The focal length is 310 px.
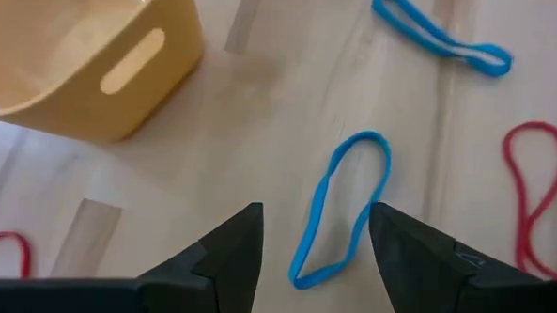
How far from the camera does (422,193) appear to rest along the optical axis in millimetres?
140

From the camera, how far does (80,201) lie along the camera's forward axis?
0.507 feet

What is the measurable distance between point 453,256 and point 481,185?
9.4 centimetres

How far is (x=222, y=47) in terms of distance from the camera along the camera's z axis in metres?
0.17

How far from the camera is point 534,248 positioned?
0.13 metres

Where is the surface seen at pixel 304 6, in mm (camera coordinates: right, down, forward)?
(15, -86, 175)

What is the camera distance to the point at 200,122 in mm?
160

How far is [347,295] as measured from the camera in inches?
5.17

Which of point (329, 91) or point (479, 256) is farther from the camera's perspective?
point (329, 91)

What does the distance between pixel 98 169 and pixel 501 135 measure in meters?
0.20

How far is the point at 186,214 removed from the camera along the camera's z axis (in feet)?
0.48

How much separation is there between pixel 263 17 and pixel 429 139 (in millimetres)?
113

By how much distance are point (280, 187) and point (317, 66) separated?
0.224 ft

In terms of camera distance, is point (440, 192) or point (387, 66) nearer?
point (440, 192)

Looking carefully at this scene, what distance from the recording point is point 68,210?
15.4 centimetres

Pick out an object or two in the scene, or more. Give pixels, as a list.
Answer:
- yellow plastic tub (81, 59)

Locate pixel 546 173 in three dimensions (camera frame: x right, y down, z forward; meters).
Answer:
(0.126, 0.008, 0.137)

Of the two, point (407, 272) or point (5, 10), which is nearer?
point (407, 272)
